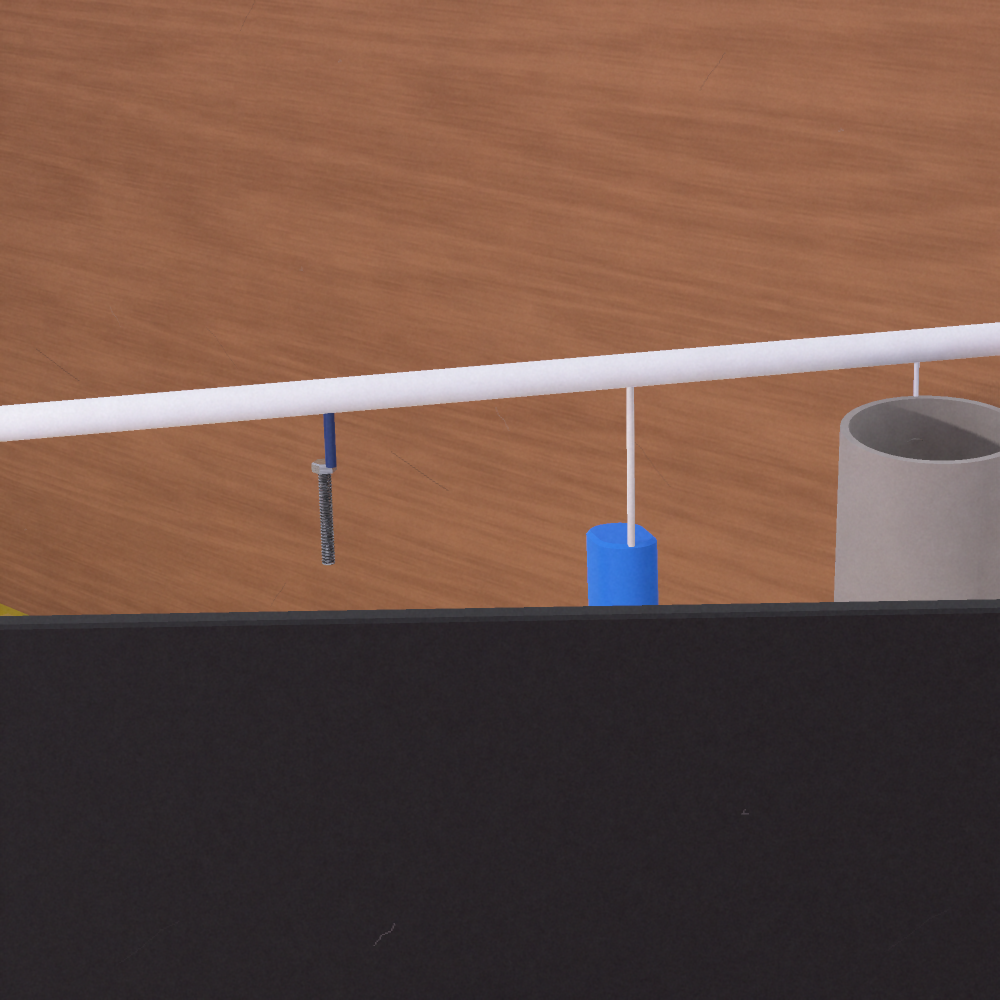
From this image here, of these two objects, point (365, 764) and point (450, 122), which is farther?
point (450, 122)

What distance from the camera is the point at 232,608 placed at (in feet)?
5.532

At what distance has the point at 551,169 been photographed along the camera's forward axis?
1.383 m

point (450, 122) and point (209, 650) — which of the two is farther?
point (450, 122)

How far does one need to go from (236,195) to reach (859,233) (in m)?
0.478

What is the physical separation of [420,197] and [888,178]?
0.330 meters

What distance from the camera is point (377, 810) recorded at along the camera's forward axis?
65.6 cm

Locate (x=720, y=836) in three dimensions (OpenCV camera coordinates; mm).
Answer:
(55, 85, 657)

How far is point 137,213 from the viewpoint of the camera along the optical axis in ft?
5.452

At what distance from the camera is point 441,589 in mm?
1529

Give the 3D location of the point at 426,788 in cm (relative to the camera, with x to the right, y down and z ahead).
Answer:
(-1.8, 7.2, 65.4)

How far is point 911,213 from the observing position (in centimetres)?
121.8

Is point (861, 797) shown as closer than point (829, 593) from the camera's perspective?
Yes

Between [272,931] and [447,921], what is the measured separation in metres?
0.045

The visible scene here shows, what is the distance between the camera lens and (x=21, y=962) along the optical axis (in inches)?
26.38

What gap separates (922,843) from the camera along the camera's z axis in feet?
2.155

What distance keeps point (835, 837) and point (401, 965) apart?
115mm
